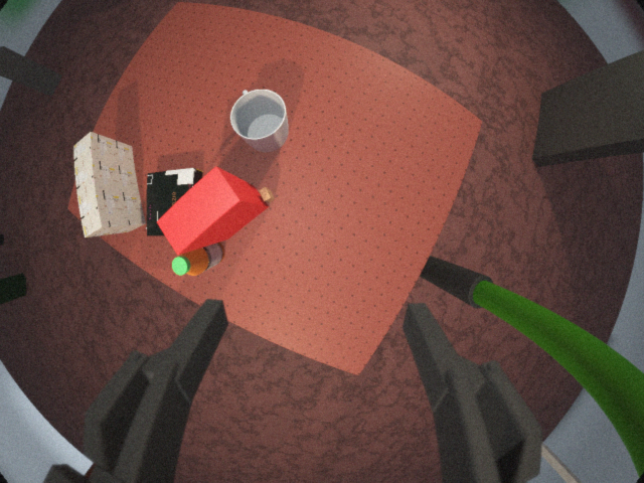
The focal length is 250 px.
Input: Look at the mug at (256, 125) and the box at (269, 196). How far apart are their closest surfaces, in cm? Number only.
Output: 8
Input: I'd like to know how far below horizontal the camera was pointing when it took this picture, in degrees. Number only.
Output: 83
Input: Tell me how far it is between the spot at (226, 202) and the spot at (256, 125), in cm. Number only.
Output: 28
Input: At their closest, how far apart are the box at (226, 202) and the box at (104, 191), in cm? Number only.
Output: 19
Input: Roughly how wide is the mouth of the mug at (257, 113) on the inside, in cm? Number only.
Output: 10
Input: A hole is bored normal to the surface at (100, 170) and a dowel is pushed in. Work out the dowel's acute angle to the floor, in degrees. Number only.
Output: 0
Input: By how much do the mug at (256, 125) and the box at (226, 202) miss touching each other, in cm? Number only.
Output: 7
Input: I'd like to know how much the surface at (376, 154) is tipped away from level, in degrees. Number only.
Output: 0
